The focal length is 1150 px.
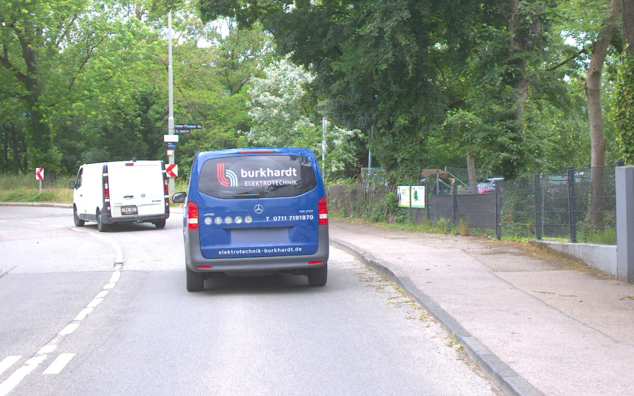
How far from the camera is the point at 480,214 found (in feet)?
76.9

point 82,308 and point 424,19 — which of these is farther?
point 424,19

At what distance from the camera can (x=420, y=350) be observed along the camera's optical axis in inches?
389

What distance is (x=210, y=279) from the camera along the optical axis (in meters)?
14.6

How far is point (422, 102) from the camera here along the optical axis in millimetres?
27982

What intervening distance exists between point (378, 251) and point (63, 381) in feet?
35.6

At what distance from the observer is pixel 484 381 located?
27.6ft

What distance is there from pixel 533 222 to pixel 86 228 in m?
14.0

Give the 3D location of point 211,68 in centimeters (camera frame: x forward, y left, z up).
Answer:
(5390, 491, 601)

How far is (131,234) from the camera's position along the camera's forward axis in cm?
2830

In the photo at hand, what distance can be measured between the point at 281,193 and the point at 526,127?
11.0m

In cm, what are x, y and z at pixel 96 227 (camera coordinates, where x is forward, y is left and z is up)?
(3248, 622, -83)

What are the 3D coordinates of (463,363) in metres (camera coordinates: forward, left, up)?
(9.24, -1.17, -1.32)

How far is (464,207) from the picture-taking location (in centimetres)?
2413

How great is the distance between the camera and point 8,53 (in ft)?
179

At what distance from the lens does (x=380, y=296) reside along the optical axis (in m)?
14.0

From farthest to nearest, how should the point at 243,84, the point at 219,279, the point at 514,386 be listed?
the point at 243,84
the point at 219,279
the point at 514,386

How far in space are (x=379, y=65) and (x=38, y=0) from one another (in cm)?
2639

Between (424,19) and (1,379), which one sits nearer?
(1,379)

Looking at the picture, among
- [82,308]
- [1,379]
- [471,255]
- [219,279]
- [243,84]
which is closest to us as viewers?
[1,379]

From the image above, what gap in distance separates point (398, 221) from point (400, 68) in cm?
362

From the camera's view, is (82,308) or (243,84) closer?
(82,308)

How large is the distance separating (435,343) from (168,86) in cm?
4485
